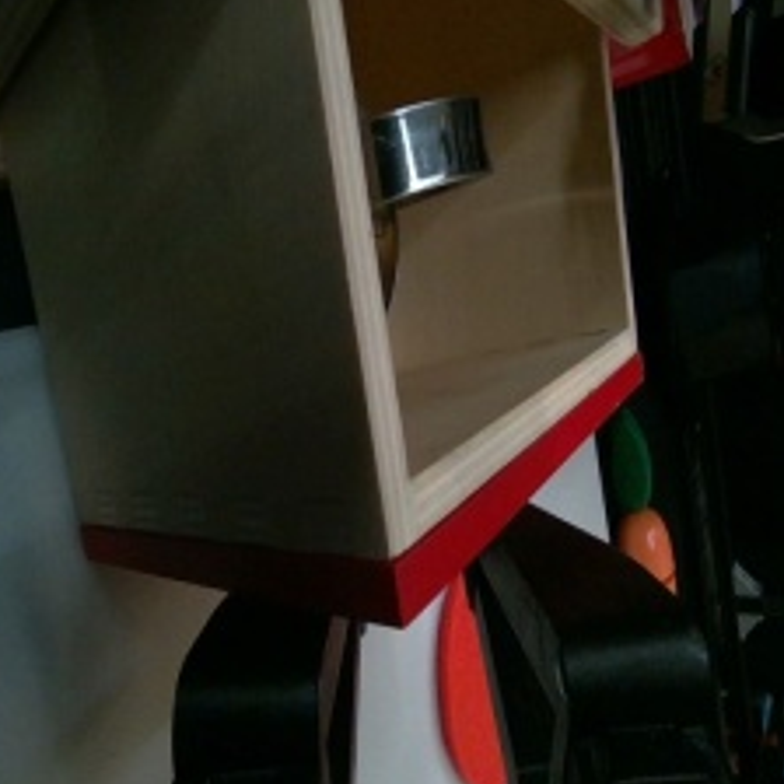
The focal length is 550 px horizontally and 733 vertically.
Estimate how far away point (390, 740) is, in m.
0.169
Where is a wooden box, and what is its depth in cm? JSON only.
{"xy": [243, 400], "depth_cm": 7.1}
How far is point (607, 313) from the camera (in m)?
0.127
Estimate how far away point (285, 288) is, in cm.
6.3
